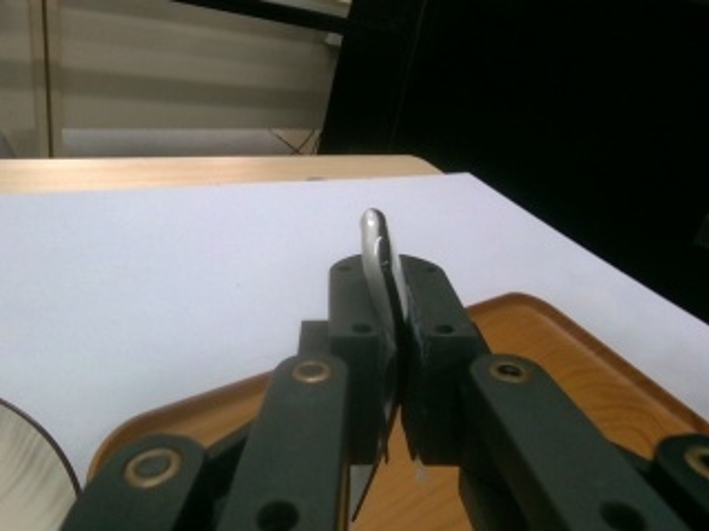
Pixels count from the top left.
Operator: Out of the spot at pixel (399, 332) and the spot at pixel (309, 58), which one is the farther away?
A) the spot at pixel (399, 332)
B) the spot at pixel (309, 58)
Robot: B)
Operator: What's the camera's distance to the spot at pixel (176, 32)?
A) 0.535 m
B) 0.845 m
C) 1.333 m
D) 2.103 m
Robot: C)
Operator: How far is the spot at pixel (69, 153) from me, looking through this camera?
A) 1.968 m
B) 1.350 m
Robot: B)
Operator: From the camera's point of view, how much farther is the spot at pixel (590, 304) than the spot at pixel (156, 361)?
A) 0.218 m
B) 1.397 m
C) 0.405 m
D) 0.752 m
Robot: A)
Operator: What's the spatial distance between the spot at pixel (176, 32) and the spot at pixel (590, 304)?
A) 2.893 m
B) 1.323 m
C) 0.605 m
D) 6.324 m
Robot: B)
